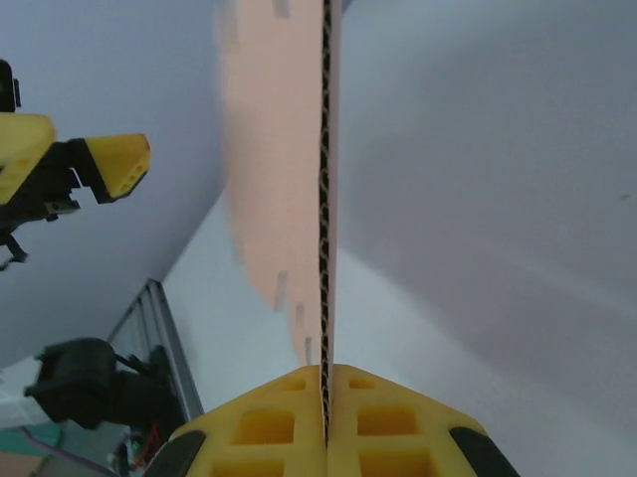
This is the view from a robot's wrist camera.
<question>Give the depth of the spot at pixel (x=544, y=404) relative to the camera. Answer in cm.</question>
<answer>about 21 cm</answer>
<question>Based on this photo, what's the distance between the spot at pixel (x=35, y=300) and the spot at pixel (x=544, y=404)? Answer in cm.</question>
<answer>about 80 cm</answer>
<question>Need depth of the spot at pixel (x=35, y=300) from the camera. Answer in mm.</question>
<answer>about 696 mm</answer>
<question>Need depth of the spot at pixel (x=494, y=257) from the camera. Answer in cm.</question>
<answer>about 28 cm</answer>
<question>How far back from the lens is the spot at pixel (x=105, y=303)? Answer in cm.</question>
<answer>about 75 cm</answer>
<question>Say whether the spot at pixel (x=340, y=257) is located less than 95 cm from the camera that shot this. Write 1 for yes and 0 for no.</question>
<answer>1</answer>
